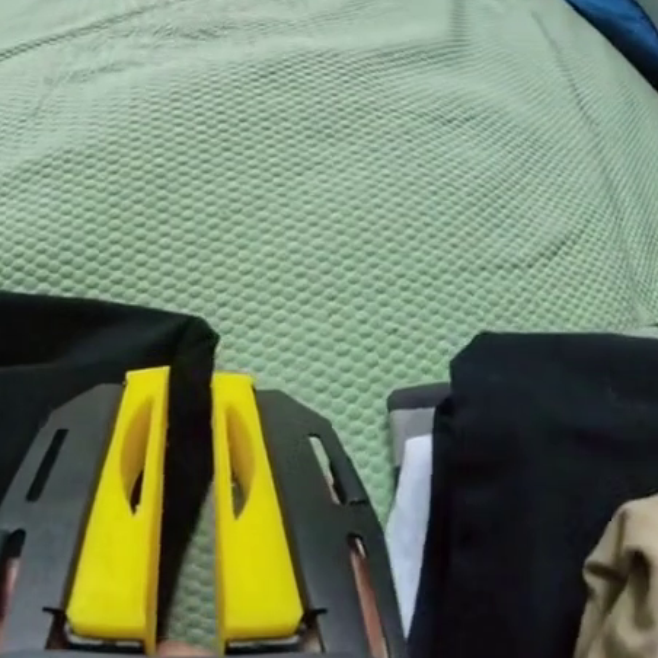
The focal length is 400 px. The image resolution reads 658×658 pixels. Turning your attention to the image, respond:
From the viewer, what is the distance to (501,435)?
12.1cm

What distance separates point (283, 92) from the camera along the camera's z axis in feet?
0.80

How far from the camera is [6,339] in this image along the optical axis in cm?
14.4

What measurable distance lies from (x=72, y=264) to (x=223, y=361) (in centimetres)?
9.1

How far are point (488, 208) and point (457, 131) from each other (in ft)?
0.22

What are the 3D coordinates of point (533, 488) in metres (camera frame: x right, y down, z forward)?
(0.062, 0.043, 0.109)

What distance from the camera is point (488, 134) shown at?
0.937 feet

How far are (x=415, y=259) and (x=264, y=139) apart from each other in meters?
0.11

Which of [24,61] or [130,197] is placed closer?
[130,197]

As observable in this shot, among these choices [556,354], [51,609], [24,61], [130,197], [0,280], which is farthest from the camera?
[24,61]

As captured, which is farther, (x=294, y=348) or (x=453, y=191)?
(x=453, y=191)

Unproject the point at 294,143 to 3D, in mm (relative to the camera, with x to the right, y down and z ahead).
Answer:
(-15, -109, 229)

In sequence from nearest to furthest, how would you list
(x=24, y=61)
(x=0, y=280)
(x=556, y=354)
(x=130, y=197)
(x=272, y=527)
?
(x=272, y=527) < (x=556, y=354) < (x=0, y=280) < (x=130, y=197) < (x=24, y=61)

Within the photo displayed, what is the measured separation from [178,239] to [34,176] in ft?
0.32

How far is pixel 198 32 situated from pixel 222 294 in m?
0.25

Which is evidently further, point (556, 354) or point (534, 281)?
point (534, 281)

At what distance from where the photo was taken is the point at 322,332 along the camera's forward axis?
7.45 inches

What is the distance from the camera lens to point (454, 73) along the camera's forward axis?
315 millimetres

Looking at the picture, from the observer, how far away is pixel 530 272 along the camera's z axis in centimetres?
24.0

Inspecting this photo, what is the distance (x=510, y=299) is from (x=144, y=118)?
23.3 cm

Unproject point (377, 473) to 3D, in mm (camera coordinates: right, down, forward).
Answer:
(23, 61, 170)

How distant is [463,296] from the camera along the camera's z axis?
217 mm

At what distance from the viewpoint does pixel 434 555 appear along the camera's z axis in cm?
13.1
